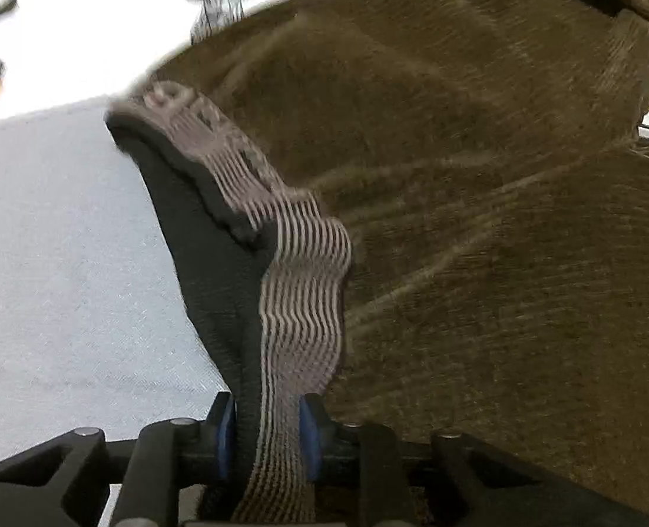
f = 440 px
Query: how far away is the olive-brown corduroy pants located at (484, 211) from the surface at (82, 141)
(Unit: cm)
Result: 26.2
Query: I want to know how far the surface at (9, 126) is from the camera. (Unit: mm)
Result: 277
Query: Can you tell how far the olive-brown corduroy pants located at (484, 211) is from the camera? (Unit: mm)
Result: 193
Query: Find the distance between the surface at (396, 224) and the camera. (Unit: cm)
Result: 19.1
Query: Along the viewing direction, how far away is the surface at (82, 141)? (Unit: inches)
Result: 10.5
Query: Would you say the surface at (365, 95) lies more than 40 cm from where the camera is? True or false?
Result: false
